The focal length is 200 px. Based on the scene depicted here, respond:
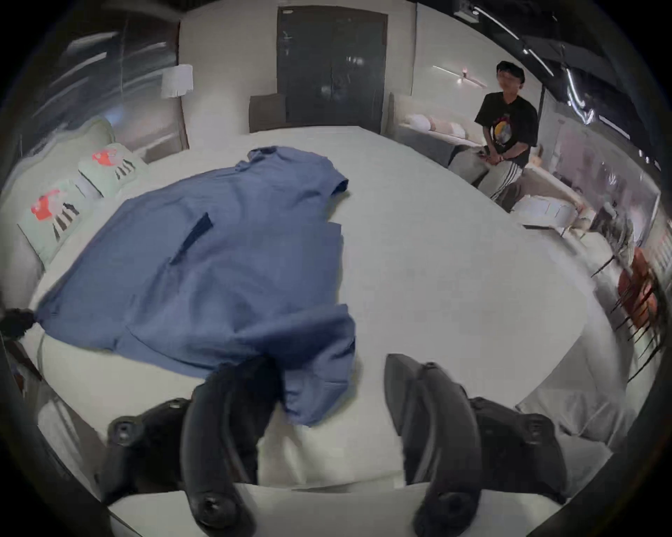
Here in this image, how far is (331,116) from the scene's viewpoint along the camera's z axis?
220.8 centimetres

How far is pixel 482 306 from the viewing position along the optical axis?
0.504 feet

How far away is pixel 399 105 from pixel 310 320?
3.06 m

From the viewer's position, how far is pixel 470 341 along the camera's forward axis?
13.2 cm

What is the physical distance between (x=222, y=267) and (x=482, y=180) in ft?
5.07

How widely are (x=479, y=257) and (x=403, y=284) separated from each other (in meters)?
0.12

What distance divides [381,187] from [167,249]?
0.33 meters

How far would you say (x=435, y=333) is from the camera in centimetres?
13.8

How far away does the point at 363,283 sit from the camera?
170mm

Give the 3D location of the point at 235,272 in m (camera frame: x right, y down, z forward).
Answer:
(-0.091, 0.003, 0.164)

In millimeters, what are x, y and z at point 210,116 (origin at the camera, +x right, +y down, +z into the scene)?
(-1664, -2037, 1764)

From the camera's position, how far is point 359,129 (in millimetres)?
992

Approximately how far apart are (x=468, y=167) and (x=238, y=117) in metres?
2.68

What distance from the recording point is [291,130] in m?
0.90

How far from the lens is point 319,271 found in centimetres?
17.1

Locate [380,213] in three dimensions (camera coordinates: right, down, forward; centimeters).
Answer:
(5.8, -7.3, 24.8)

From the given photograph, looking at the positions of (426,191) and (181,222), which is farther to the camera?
(426,191)

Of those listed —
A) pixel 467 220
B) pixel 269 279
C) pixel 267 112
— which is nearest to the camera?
pixel 269 279

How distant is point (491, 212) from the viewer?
0.29 metres

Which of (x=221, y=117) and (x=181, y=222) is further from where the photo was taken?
(x=221, y=117)

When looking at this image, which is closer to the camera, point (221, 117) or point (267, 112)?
point (267, 112)

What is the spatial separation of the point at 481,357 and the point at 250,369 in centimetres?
16.5

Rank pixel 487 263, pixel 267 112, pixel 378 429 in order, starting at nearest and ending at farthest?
1. pixel 378 429
2. pixel 487 263
3. pixel 267 112
